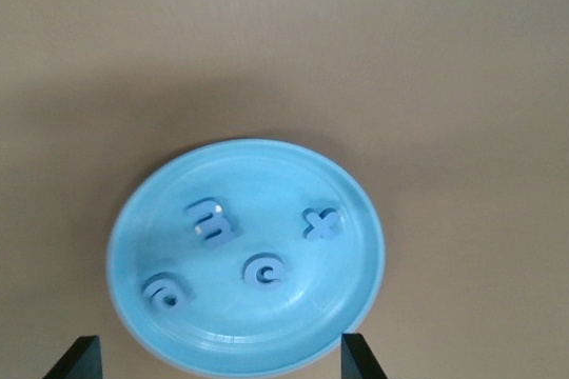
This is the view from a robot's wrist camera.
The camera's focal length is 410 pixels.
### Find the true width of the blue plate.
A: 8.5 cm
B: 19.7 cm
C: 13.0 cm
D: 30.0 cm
B

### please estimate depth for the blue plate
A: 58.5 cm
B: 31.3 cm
B

